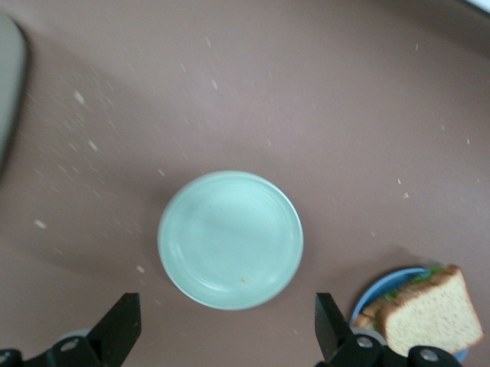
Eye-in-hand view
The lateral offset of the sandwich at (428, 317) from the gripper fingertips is 25.2 centimetres right.
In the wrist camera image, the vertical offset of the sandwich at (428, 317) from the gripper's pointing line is 13.3 centimetres down.
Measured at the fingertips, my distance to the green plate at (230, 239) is 27.1 centimetres.
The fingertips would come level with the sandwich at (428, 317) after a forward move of 21.9 centimetres.
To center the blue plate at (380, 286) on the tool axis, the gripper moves 21.1 centimetres right and 11.4 centimetres down.
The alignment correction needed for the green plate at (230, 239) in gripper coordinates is 1.6 centimetres left and 3.9 centimetres down.
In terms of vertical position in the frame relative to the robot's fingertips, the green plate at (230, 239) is further up.
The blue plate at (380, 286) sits 44.8 centimetres from the camera.
